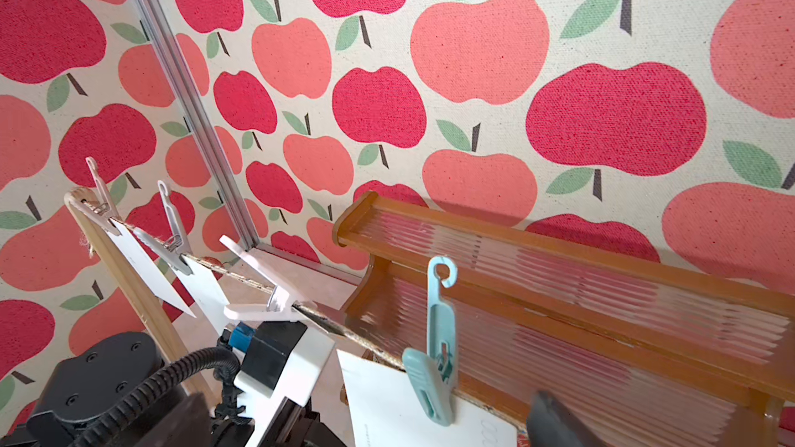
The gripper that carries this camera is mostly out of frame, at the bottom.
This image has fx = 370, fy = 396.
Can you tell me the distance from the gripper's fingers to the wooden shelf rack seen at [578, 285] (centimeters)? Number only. 38.6
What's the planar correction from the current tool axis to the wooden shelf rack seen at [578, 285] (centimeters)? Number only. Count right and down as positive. [22.9, 16.6]
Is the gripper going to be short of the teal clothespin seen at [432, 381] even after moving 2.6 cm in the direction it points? yes
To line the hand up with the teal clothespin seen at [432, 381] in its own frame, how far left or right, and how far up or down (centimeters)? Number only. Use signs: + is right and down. [3.1, 6.0]
